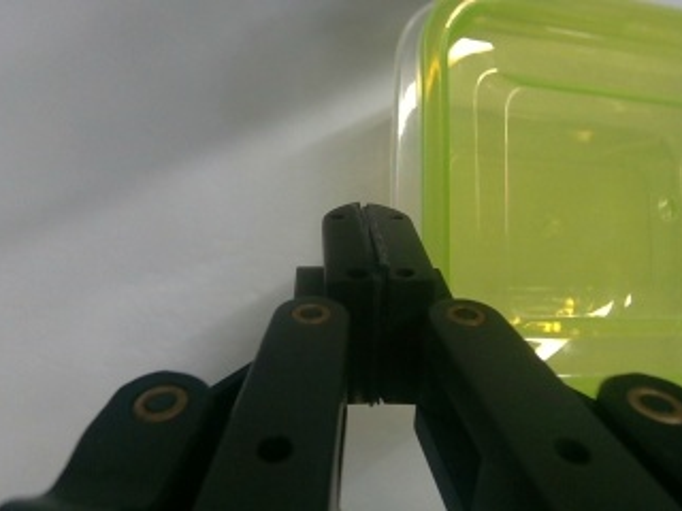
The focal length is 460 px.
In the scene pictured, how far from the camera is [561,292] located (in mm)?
171

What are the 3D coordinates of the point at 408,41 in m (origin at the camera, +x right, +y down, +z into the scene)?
(0.023, -0.074, 0.160)

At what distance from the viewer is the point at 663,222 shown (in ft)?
0.616

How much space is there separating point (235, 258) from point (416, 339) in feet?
0.236

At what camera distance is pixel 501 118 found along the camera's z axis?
16.8cm

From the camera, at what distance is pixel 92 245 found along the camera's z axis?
0.129 meters

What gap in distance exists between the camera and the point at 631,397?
6.3 centimetres

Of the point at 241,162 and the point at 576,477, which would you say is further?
the point at 241,162

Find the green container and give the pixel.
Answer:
(602, 213)

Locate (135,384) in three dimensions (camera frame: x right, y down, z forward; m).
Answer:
(-0.028, 0.018, 0.062)

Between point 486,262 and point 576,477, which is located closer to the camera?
point 576,477

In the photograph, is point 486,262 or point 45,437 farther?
point 486,262

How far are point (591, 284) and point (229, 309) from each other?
13.3cm

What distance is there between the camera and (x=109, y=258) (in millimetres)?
130

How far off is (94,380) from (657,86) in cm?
23.2

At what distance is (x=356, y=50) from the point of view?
154 mm

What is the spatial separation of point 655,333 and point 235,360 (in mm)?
160

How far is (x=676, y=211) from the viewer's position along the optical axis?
0.190 meters
